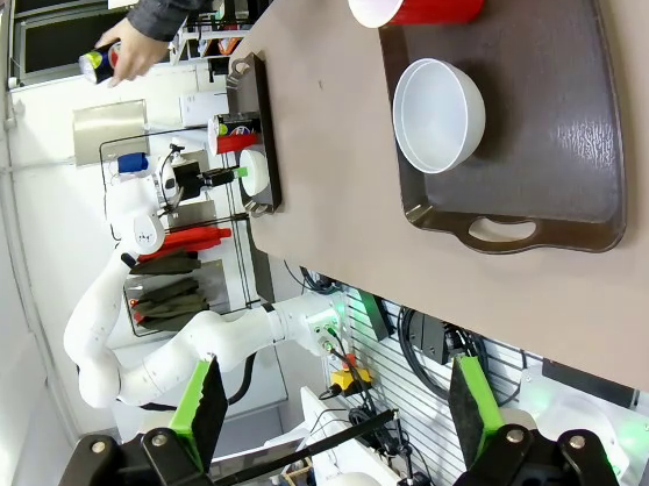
Which one is more in the foreground, the spot at pixel <144, 91> or the spot at pixel <265, 112>? Tell me briefly. -> the spot at pixel <265, 112>
Which one is more in the foreground, the spot at pixel <599, 431> or the spot at pixel <57, 147>? Tell me briefly. -> the spot at pixel <599, 431>
Which one is more in the foreground, the spot at pixel <190, 81> or the spot at pixel <386, 464>? Tell me briefly. -> the spot at pixel <386, 464>
Give the depth of the spot at pixel <398, 366> relative to the camera. I need it in millimetres. Tell me briefly. -> 929 mm or so.
How far apart, point to point, are the spot at pixel <398, 366> and the spot at pixel <144, 91>, in millimetres? Answer in a sentence. -> It's about 4020 mm.
